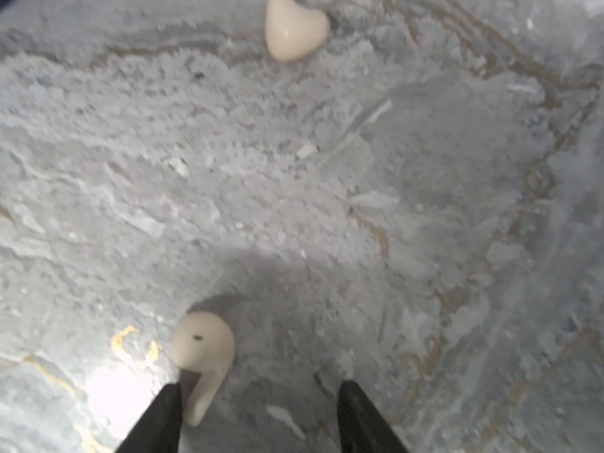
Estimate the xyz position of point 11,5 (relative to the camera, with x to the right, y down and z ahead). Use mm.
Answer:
(-91, -65, 89)

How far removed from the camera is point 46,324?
0.090 metres

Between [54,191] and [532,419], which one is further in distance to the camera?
[532,419]

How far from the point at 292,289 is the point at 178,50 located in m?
0.079

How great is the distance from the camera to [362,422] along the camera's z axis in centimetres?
7.9

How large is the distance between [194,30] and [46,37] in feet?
0.153

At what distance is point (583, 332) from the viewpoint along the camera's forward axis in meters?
0.115

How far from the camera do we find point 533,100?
0.373 ft

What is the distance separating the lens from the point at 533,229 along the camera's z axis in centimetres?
11.3

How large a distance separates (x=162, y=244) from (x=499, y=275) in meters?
0.107

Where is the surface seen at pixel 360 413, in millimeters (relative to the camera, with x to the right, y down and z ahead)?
(14, 43, 82)

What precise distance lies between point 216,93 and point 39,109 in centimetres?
5.6

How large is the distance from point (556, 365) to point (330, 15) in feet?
0.414

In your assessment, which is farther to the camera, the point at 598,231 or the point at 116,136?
the point at 598,231

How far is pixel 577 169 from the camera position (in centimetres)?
11.5

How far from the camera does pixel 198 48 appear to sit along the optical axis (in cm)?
9.8

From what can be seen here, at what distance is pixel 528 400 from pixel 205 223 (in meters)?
0.114

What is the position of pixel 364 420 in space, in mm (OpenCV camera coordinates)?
(14, 43, 80)

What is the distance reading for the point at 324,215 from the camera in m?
0.103

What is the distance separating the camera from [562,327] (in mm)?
114
